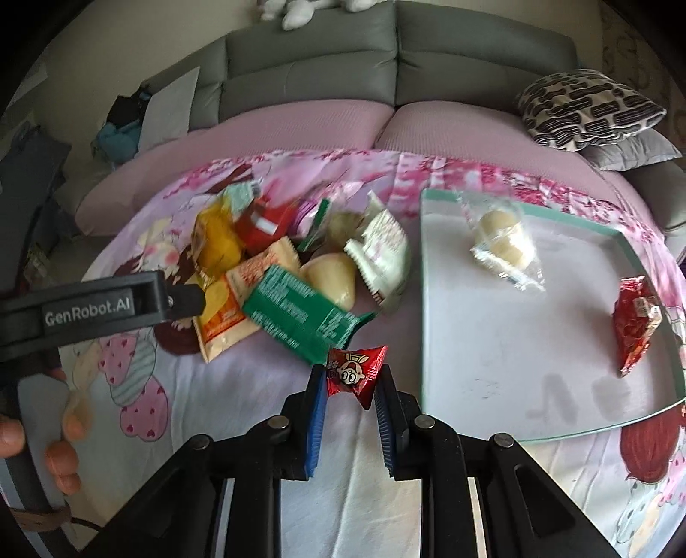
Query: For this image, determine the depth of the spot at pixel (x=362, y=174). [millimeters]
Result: 327 mm
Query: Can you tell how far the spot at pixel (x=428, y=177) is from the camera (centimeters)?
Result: 31.3 cm
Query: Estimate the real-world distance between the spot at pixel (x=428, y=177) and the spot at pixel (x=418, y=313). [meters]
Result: 0.220 m
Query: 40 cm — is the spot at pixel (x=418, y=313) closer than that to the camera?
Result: yes
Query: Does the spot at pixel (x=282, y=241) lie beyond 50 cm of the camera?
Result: no
